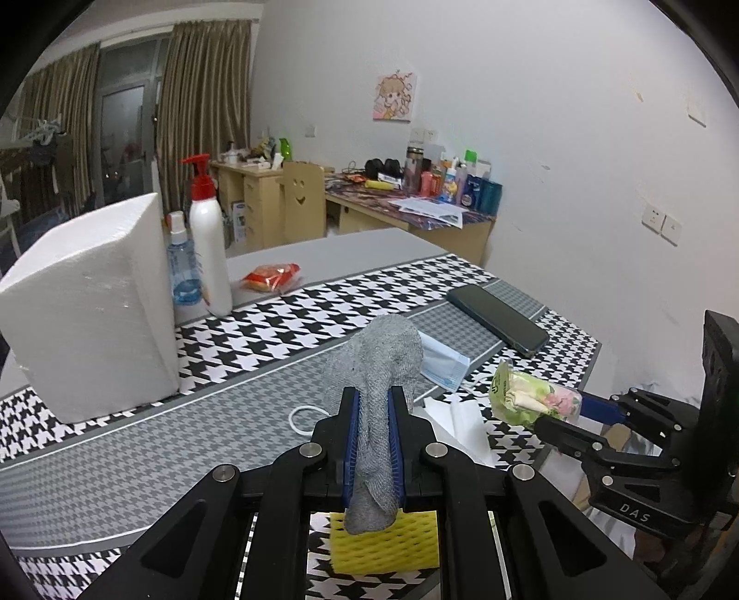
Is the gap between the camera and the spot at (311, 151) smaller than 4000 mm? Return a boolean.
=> true
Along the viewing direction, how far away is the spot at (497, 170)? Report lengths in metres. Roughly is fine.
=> The spot at (497, 170) sits about 1.01 m away.
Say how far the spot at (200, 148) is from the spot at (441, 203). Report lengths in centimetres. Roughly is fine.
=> Around 321 cm, point to point.
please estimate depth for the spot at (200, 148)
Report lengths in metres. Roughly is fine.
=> Its depth is about 2.52 m.
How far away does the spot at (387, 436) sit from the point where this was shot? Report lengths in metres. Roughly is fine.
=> It's about 0.10 m away.
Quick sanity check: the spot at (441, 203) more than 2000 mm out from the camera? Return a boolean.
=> false
